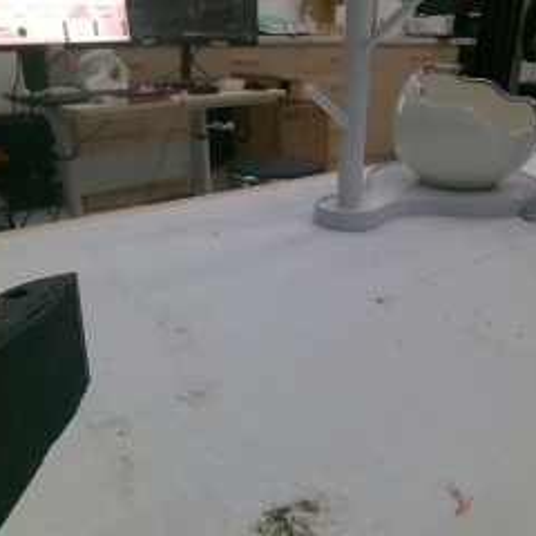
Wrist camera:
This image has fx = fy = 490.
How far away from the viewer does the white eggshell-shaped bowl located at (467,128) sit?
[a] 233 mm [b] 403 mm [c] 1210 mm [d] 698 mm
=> [b]
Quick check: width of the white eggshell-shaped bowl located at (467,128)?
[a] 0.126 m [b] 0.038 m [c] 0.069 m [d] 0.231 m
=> [a]
